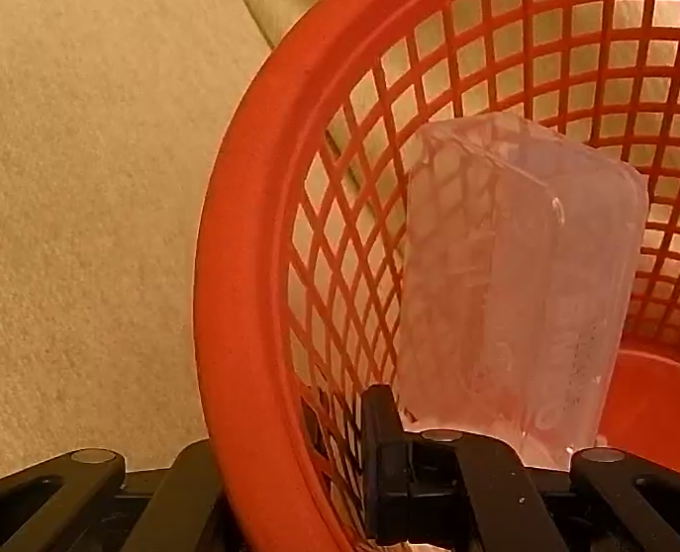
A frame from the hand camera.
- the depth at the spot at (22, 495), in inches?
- The range from the camera to the spot at (22, 495) is 3.1 in.
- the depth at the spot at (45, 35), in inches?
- The range from the camera to the spot at (45, 35) is 10.5 in.
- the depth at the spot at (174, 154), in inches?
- The range from the camera to the spot at (174, 154) is 10.9 in.
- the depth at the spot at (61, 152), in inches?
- The range from the camera to the spot at (61, 152) is 9.3 in.
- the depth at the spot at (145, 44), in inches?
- The range from the camera to the spot at (145, 44) is 12.2 in.
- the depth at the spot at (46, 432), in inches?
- The range from the camera to the spot at (46, 432) is 6.8 in.
